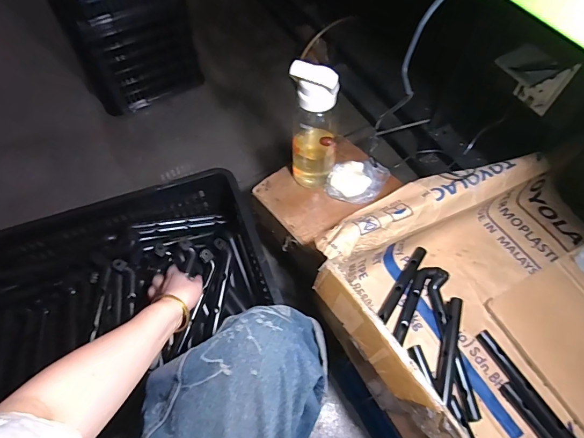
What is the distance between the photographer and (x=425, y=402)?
0.493 m

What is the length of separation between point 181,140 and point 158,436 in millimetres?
934

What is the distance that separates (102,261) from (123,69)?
0.727 metres

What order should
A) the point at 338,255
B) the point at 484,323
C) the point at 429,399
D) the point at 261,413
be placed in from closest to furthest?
1. the point at 261,413
2. the point at 429,399
3. the point at 338,255
4. the point at 484,323

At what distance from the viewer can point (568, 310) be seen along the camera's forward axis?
2.186 ft

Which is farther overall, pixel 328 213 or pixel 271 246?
pixel 271 246

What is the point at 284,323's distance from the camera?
1.533 feet

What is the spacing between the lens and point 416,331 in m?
0.665

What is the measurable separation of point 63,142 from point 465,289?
48.78 inches

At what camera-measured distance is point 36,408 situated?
343mm

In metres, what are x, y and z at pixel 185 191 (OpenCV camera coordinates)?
(-0.222, -0.057, 0.782)

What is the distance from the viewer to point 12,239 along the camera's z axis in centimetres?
68.8

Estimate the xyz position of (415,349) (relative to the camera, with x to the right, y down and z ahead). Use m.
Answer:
(0.212, 0.223, 0.632)

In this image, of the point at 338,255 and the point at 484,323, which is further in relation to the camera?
the point at 484,323

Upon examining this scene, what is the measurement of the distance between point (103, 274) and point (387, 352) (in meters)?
0.528

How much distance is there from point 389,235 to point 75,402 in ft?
1.617

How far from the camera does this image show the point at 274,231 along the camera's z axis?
0.869m

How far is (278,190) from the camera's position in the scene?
80.6 cm

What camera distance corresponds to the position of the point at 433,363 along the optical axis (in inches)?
25.07

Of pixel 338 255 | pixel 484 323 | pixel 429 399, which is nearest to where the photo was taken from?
pixel 429 399

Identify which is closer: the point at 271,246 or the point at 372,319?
the point at 372,319

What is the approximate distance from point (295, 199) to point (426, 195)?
0.894 feet

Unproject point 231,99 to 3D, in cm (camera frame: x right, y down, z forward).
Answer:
(-20.7, -41.2, 127.7)
